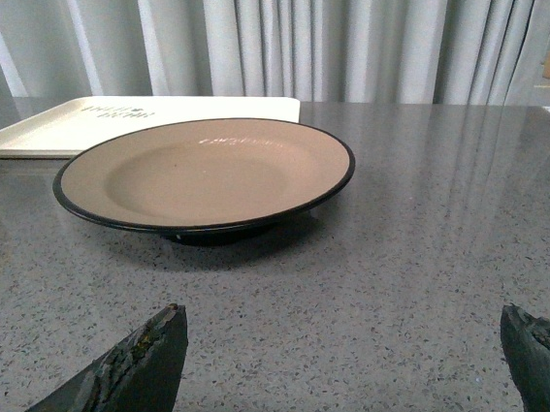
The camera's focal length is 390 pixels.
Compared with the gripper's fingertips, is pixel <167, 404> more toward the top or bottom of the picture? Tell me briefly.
Pixel <167, 404> is nearer the bottom of the picture than the gripper's fingertips.
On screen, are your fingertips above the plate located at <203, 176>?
No.
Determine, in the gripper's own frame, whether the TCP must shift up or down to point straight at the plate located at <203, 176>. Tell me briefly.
Shift down.
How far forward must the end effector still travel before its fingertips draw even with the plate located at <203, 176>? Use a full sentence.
Only counting the approach direction, the plate located at <203, 176> is forward of the fingertip plane by 252 millimeters.
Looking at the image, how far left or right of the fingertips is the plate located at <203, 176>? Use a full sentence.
The left/right displacement of the plate located at <203, 176> relative to the tool tip is 100 millimeters to the left.
